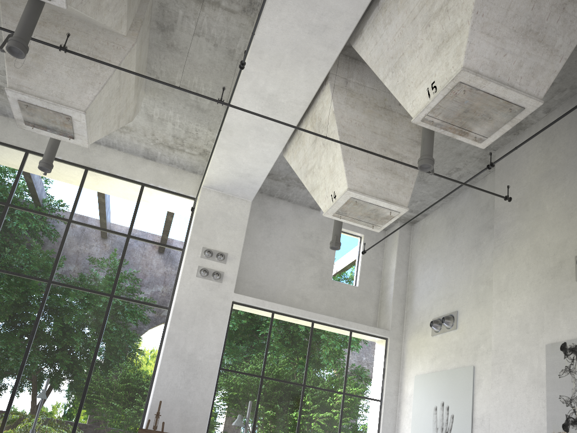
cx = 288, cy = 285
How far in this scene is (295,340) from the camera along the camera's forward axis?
108 ft

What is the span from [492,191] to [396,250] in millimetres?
3645

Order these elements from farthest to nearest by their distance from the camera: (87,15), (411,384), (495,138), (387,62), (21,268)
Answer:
(21,268) > (411,384) > (387,62) > (495,138) > (87,15)

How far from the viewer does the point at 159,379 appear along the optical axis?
11.7 meters

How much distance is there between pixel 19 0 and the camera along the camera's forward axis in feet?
25.3

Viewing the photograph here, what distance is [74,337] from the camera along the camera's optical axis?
23.2 m

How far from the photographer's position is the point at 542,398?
8296 millimetres

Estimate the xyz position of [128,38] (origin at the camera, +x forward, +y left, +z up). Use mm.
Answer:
(8139, 2627, 4065)

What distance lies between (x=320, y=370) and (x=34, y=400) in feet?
55.4

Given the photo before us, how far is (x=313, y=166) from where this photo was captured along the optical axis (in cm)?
984

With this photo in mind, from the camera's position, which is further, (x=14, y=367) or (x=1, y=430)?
(x=14, y=367)

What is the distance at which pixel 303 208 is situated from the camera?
15.0 m

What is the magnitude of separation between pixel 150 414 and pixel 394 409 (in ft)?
20.9

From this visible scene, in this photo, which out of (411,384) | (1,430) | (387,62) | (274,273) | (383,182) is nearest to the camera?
(387,62)

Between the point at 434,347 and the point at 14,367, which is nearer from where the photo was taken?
the point at 434,347

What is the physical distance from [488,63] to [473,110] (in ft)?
2.07

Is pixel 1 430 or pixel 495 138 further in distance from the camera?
pixel 1 430

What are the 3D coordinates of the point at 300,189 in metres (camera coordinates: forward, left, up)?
(14.15, -0.33, 2.75)

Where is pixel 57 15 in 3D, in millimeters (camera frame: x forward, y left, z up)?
(7840, 3655, 4273)

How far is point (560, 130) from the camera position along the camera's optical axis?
30.9 ft

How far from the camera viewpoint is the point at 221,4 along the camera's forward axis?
860cm

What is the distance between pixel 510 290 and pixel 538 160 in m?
2.65

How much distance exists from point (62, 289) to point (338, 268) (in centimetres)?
2242
